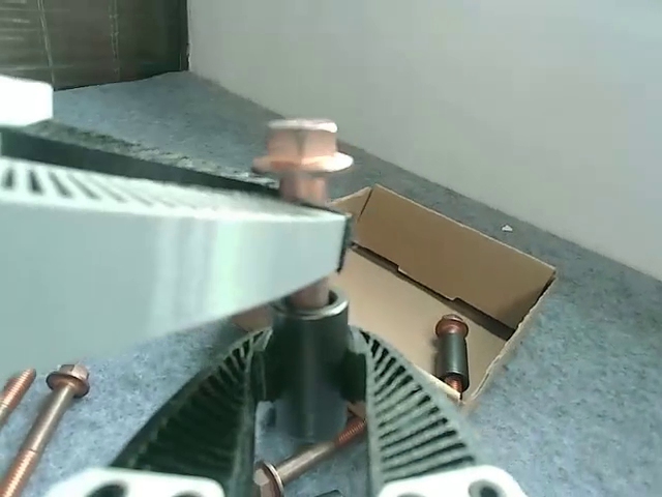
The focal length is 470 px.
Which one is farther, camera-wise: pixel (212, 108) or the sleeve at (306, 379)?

pixel (212, 108)

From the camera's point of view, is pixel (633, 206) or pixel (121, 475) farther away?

pixel (633, 206)

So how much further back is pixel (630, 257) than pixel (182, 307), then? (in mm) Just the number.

358

